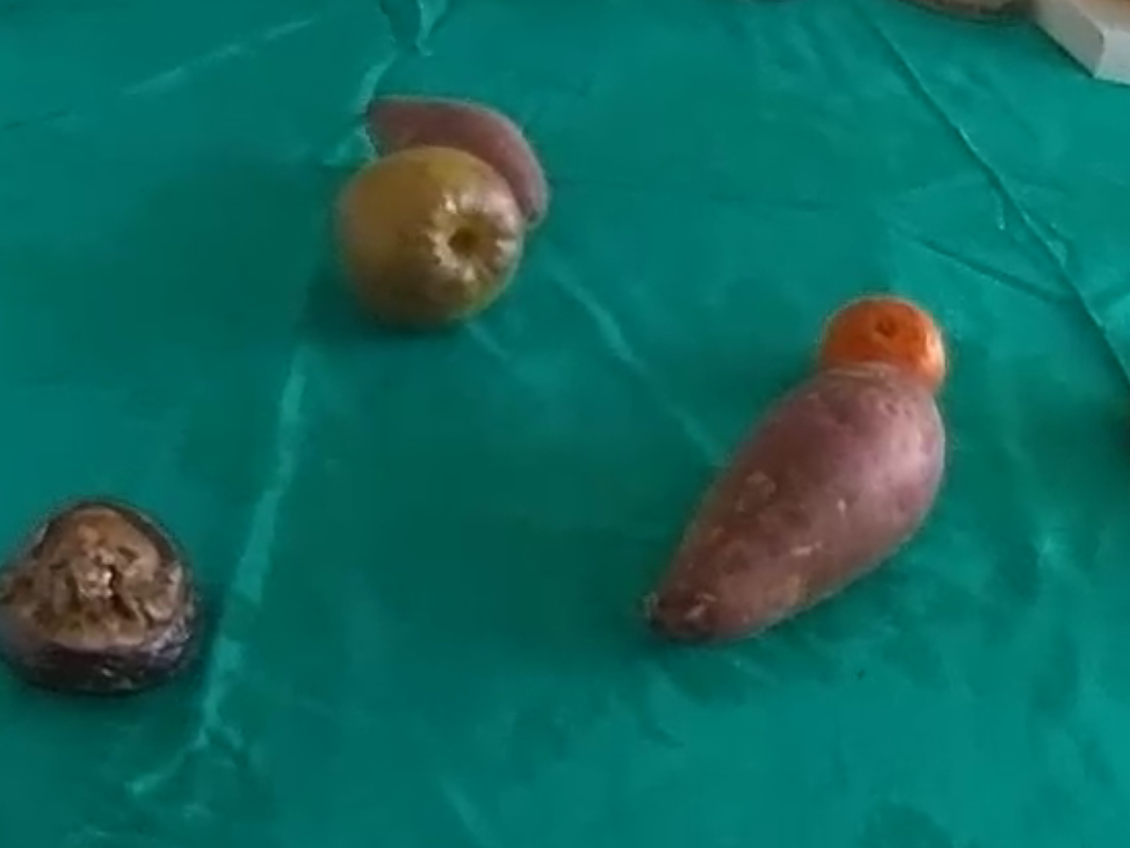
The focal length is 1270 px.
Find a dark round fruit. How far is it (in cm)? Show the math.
Pixel: (97, 606)
Edges: (27, 680), (169, 538)
Span in pixels = √((169 - 27)² + (680 - 538)²) = 201 px
True span ≈ 3.8 cm
Depth = focal length · true span / span in pixels = 1270 · 3.8 / 201 = 24.0 cm
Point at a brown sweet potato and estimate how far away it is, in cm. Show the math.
Pixel: (839, 467)
Edges: (731, 457), (864, 573)
Span in pixels = √((864 - 731)² + (573 - 457)²) = 176 px
True span ≈ 3.5 cm
Depth = focal length · true span / span in pixels = 1270 · 3.5 / 176 = 25.3 cm
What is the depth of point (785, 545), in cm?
23.4
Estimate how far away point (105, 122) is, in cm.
43.5
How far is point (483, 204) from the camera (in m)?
0.308
